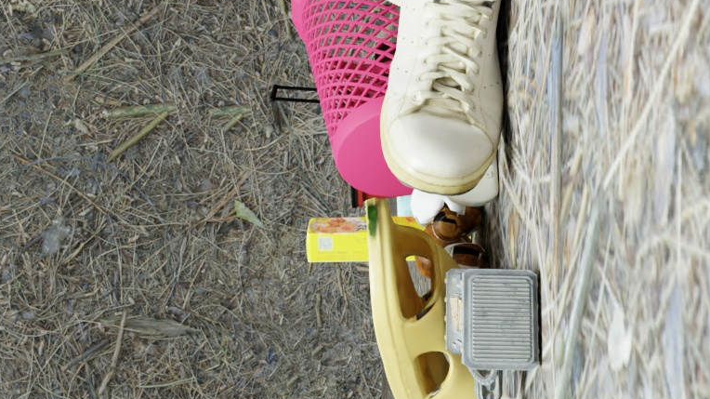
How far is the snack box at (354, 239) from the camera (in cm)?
78.3
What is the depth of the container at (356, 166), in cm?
101.5
